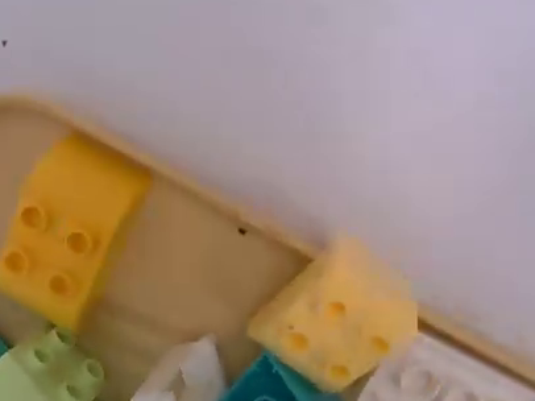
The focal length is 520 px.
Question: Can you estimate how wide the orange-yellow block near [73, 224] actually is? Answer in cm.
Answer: 3.3 centimetres

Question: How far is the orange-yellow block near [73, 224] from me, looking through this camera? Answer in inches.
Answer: 6.3 inches

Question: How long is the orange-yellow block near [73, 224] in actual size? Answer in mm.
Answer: 58 millimetres

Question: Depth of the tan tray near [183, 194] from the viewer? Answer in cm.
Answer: 17.4 centimetres

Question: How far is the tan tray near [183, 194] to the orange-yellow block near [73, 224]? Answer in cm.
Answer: 3.7 centimetres

